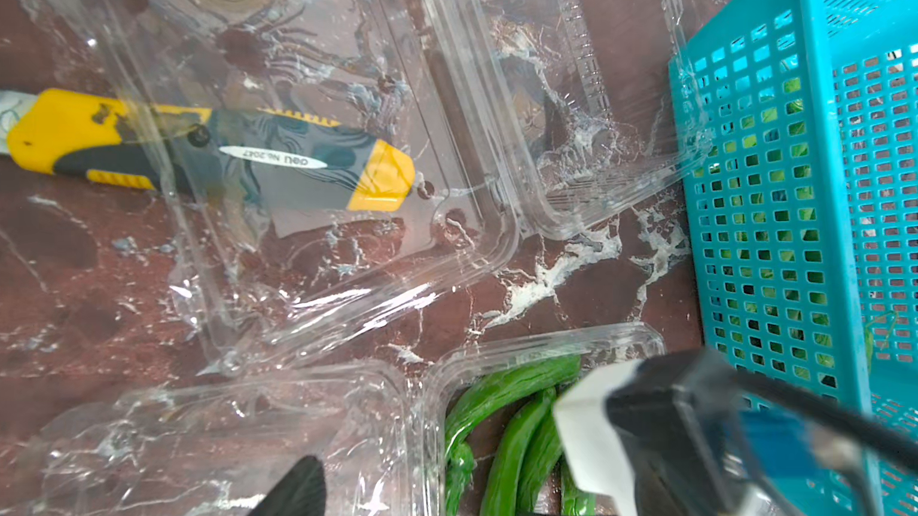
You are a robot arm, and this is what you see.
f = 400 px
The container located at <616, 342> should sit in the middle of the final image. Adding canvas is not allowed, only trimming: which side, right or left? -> Left.
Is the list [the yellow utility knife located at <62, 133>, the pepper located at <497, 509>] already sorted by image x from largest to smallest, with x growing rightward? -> No.
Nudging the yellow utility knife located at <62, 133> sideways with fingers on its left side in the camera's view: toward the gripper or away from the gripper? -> Toward the gripper.
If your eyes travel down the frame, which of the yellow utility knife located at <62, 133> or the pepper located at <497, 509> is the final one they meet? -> The pepper.
